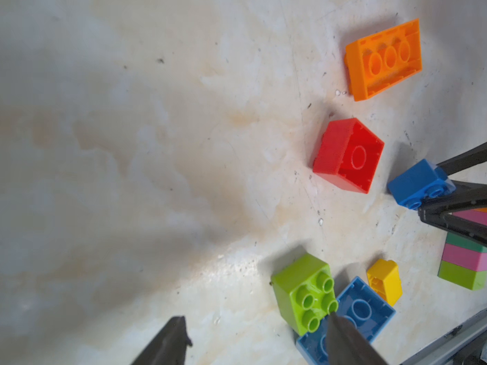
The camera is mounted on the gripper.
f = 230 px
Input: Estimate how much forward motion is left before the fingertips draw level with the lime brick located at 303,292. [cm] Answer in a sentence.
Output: Counting only the direction the gripper points, the lime brick located at 303,292 is ahead of the jaw tips by 3.1 centimeters.
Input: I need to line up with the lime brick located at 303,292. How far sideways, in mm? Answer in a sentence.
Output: The lateral offset of the lime brick located at 303,292 from the gripper fingertips is 29 millimeters to the right.
